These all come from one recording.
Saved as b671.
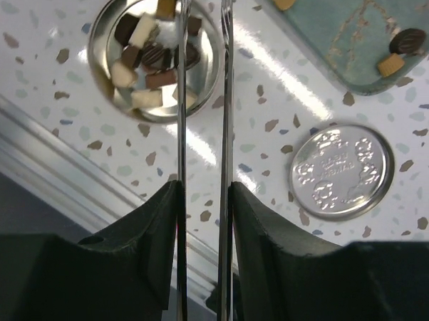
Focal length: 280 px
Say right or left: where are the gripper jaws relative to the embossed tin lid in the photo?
left

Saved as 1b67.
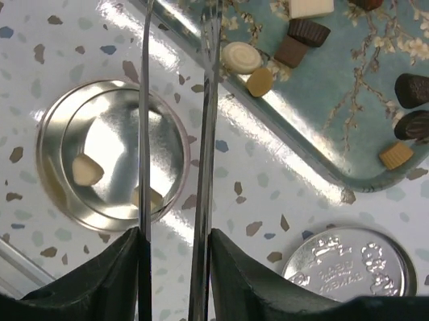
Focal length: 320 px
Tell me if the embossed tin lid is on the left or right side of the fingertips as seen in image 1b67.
right

